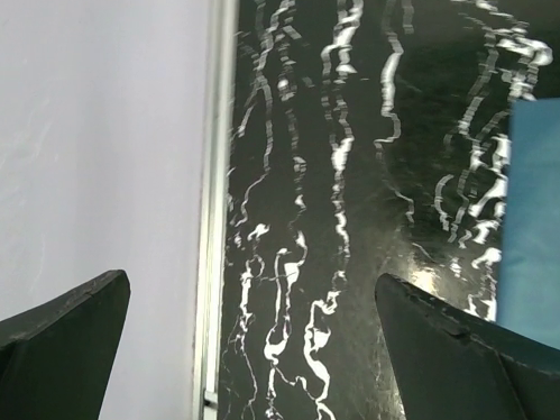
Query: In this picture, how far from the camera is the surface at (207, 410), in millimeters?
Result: 445 mm
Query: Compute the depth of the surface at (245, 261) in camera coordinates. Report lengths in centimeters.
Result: 41.0 cm
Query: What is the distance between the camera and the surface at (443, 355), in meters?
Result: 0.100 m
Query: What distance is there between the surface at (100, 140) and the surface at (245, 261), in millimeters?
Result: 166 mm
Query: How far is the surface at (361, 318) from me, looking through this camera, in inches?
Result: 14.1 in
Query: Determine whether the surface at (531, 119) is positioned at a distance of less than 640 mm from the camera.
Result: yep
